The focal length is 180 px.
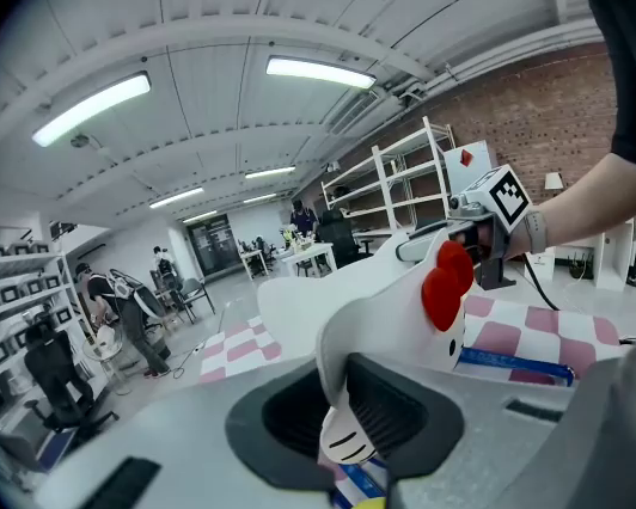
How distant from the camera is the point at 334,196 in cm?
443.0

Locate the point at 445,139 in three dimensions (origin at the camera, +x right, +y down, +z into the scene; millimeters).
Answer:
(1812, -1748, 2038)

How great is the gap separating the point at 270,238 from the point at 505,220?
561.3cm

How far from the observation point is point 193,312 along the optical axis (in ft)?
11.980

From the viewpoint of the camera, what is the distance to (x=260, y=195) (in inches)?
214.57

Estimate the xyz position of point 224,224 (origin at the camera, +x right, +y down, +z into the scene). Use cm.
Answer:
(-293.7, -96.5, 541.0)

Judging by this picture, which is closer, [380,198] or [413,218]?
[413,218]

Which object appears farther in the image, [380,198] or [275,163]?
[275,163]

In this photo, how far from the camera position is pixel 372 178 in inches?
146.22

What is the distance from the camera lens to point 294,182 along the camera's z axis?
555.8cm

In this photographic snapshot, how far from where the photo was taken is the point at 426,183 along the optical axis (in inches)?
104.64

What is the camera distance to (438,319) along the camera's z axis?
0.128 meters

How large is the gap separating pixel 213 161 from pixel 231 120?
1414 millimetres

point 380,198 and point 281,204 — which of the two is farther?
point 281,204

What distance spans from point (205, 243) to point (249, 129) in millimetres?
3946

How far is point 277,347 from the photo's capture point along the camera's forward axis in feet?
1.314

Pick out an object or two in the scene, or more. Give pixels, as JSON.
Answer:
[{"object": "white fabric", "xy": [350, 345]}]

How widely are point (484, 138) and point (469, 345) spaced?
2.943 m
